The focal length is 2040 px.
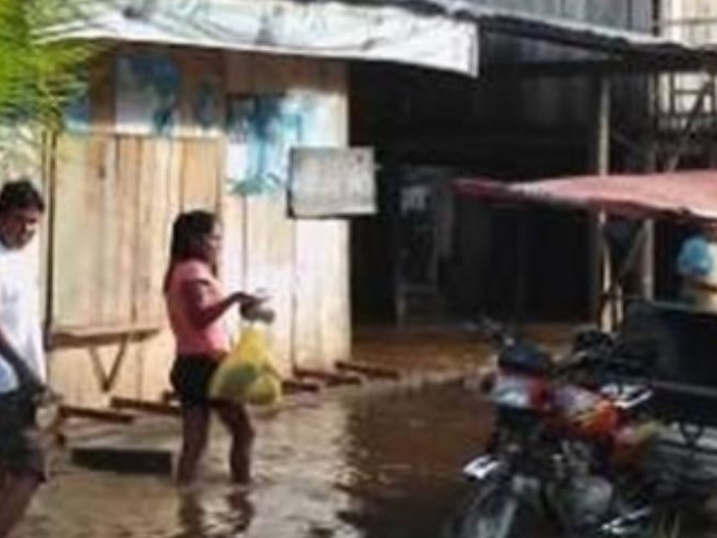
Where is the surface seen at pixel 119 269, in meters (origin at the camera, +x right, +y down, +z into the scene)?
(-1.61, 0.00, 13.73)

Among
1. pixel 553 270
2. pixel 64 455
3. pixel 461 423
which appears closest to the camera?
pixel 64 455

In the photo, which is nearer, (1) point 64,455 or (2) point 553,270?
(1) point 64,455

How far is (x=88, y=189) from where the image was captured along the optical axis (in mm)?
13392

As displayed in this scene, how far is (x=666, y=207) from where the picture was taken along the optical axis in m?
10.4

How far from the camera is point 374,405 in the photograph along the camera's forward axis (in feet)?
49.2

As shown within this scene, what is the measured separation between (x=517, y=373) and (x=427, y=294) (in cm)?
1461

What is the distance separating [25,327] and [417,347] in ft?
36.3

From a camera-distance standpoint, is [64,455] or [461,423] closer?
[64,455]

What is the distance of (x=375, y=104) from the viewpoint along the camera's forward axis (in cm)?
2319

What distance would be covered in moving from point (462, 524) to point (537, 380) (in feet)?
2.78

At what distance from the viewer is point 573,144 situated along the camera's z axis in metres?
23.6

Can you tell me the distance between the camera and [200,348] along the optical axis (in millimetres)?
10657

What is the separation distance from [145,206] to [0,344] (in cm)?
558

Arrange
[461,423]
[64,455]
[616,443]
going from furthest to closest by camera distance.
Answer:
[461,423]
[64,455]
[616,443]

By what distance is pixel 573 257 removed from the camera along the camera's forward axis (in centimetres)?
2494

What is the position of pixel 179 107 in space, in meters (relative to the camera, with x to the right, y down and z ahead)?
(-1.25, -1.13, 14.26)

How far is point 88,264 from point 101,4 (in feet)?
7.39

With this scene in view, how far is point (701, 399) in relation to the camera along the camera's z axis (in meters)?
10.9

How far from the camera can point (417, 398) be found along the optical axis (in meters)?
15.5

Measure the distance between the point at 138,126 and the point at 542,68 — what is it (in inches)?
296

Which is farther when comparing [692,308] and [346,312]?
[346,312]

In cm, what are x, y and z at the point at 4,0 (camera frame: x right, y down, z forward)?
(-176, -134, 1012)
